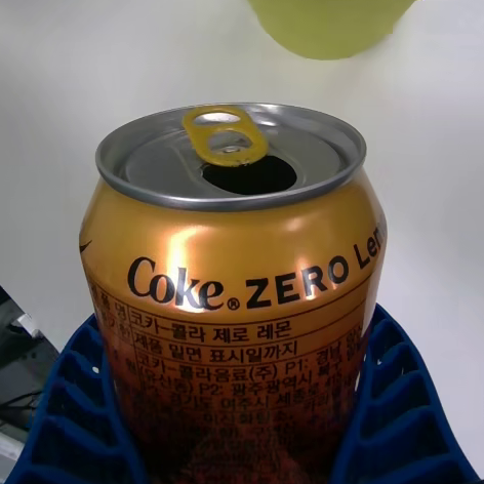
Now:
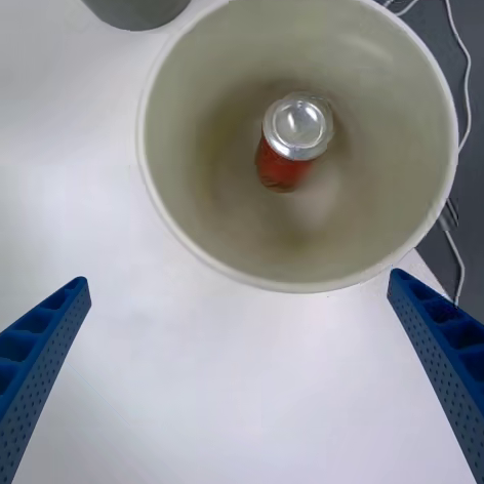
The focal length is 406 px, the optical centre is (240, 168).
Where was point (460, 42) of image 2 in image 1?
out of view
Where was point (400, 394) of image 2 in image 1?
out of view
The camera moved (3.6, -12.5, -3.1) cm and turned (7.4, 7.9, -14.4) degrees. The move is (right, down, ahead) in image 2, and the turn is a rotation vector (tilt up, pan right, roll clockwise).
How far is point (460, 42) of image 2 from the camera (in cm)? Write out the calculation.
Match in image 1: out of view, so can't triangulate
Depth ≈ 118.8 cm
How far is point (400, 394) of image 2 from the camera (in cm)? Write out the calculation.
Match in image 1: out of view, so can't triangulate
Depth ≈ 46.8 cm
